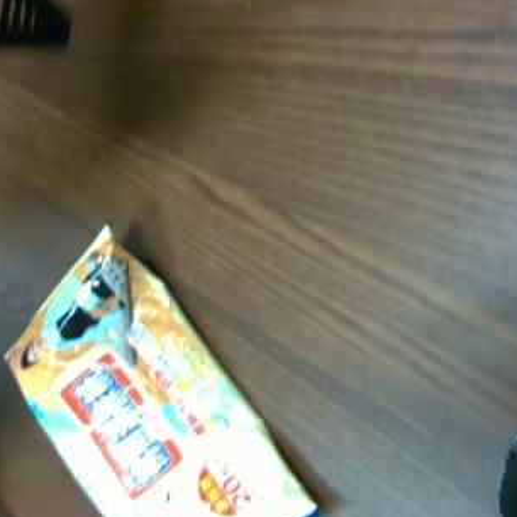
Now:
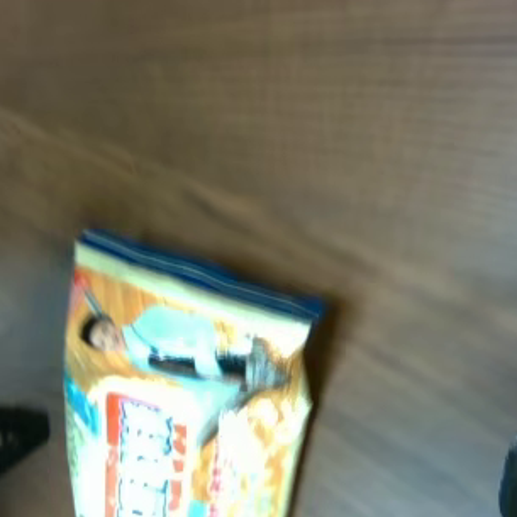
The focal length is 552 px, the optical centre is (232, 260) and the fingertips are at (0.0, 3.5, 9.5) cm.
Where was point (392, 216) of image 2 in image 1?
[372, 213]
